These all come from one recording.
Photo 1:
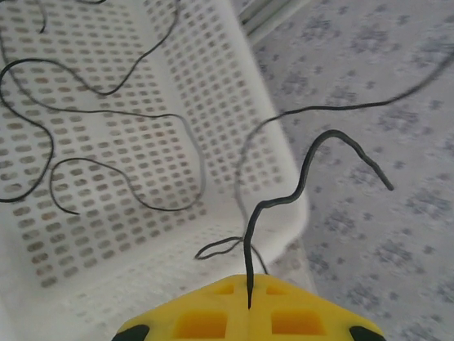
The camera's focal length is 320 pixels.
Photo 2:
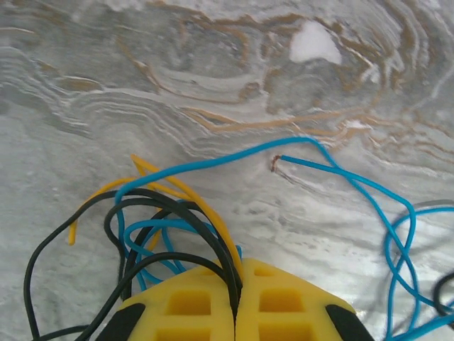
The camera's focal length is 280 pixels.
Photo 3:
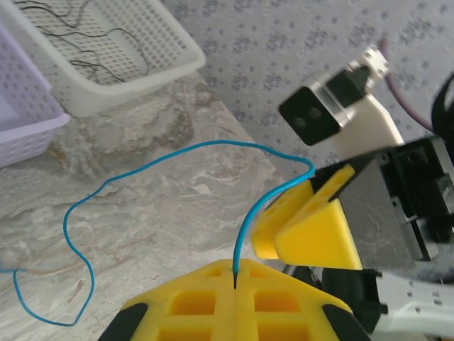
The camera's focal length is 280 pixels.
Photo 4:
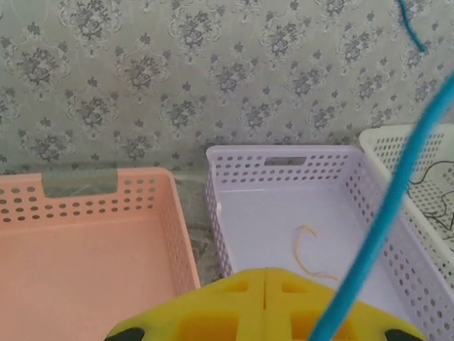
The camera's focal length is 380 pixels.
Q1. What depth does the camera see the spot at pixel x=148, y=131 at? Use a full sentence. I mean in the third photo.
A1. The camera depth at the spot at pixel x=148, y=131 is 46.6 centimeters.

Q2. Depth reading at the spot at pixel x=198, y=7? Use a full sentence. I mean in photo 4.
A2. In camera coordinates, the spot at pixel x=198, y=7 has a depth of 43.4 centimeters.

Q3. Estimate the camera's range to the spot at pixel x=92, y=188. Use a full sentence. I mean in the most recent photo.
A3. The distance between the camera and the spot at pixel x=92, y=188 comes out to 46.7 centimeters.

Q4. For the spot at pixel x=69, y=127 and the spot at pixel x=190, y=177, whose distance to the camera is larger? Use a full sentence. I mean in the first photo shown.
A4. Of the pair the spot at pixel x=69, y=127 and the spot at pixel x=190, y=177, the one farther out is the spot at pixel x=190, y=177.

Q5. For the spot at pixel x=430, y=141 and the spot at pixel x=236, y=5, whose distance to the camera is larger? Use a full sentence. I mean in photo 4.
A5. From the camera's viewpoint, the farther of the spot at pixel x=430, y=141 and the spot at pixel x=236, y=5 is the spot at pixel x=430, y=141.

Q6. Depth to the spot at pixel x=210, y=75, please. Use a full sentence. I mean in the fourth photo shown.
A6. Seen from the camera, the spot at pixel x=210, y=75 lies at a depth of 50.6 centimeters.

